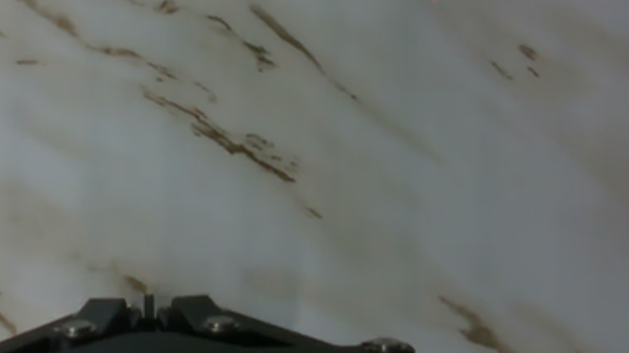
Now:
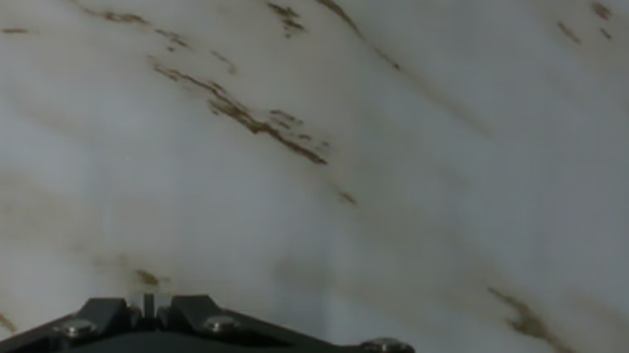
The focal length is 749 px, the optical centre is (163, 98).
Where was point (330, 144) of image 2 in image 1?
[297, 164]
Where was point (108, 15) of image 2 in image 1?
[107, 50]
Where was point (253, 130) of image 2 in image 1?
[230, 151]
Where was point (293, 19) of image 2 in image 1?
[265, 56]
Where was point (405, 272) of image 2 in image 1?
[366, 282]
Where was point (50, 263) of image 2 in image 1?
[49, 269]
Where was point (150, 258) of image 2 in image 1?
[138, 266]
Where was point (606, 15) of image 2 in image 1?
[533, 56]
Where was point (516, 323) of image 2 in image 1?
[467, 332]
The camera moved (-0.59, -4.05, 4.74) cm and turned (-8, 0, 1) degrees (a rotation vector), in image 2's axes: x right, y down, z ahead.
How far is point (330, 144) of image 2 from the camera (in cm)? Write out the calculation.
Same point in image 1: (297, 164)
Lens distortion: small
Corrected for the turn = (297, 164) rotated by (8, 0, -1) degrees = (297, 57)
Shift in y = 57 - 144 = -87 px
Pixels from centre = 57 - 98 = -41 px
Depth = (focal length * move down - pixels from centre * move ahead) / shift = (749 * (-4.05) - (-41) * 4.74) / (-87) = (-3033.45 - (-194.34)) / (-87) = -2839.11 / (-87) = 32.6 cm
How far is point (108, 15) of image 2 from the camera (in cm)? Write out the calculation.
Same point in image 1: (107, 50)
Lens distortion: small
Corrected for the turn = (107, 50) rotated by (8, 0, -1) degrees = (104, -56)
Shift in y = -56 - 15 = -71 px
Pixels from centre = -56 - 98 = -154 px
Depth = (focal length * move down - pixels from centre * move ahead) / shift = (749 * (-4.05) - (-154) * 4.74) / (-71) = (-3033.45 - (-729.96)) / (-71) = -2303.49 / (-71) = 32.4 cm
